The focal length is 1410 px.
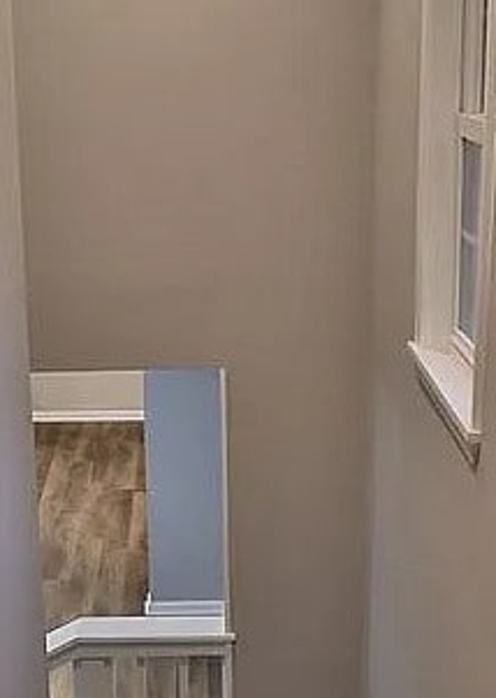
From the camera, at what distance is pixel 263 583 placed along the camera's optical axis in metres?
5.05

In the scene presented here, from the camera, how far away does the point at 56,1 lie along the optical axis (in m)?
4.48

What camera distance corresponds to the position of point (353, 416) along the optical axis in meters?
4.88

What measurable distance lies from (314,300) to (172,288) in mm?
473

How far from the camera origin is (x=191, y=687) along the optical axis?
19.7 feet

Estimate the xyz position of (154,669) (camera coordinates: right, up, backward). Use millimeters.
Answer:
(-381, -1290, -5589)

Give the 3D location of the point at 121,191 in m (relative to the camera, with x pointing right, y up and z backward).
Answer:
(-0.40, 0.50, -4.62)

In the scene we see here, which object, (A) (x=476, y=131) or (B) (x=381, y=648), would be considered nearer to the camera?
(A) (x=476, y=131)

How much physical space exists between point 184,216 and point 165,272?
0.62 feet

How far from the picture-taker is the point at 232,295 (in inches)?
186

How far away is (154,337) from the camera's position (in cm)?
473

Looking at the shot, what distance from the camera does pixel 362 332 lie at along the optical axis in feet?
15.8

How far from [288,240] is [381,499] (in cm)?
90

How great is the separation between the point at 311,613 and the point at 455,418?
214 cm

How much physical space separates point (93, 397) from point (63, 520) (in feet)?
6.87

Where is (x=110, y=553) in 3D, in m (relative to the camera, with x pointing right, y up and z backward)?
(-0.81, -1.19, -8.18)

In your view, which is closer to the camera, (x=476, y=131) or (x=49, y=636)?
(x=476, y=131)

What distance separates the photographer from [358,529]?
500 cm

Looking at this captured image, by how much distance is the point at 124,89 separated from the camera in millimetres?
4554

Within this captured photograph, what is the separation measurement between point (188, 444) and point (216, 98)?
7.25 ft
